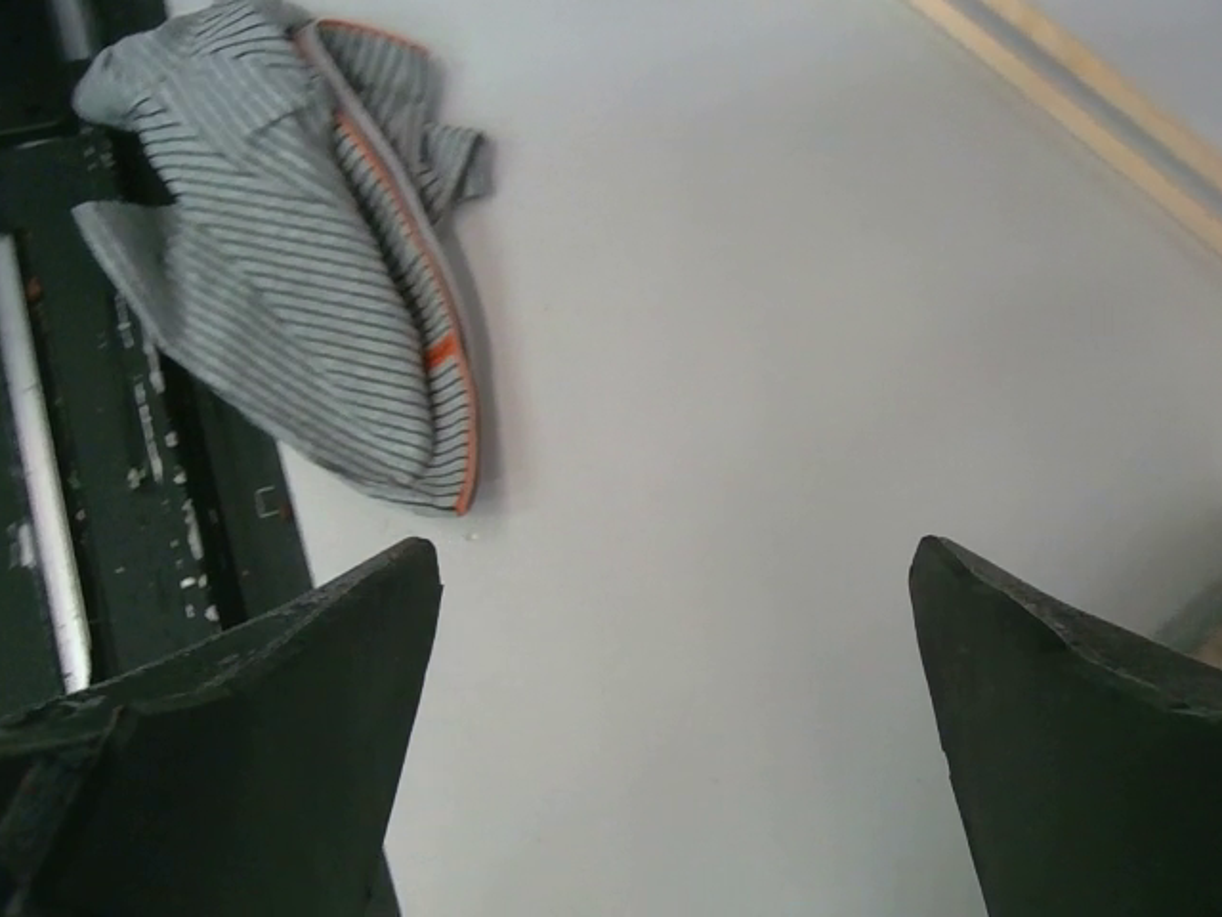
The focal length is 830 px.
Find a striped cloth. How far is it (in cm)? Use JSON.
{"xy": [281, 276], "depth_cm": 36.4}
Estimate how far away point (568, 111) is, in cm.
44.0
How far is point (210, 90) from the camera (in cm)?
35.8
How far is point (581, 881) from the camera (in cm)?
33.8
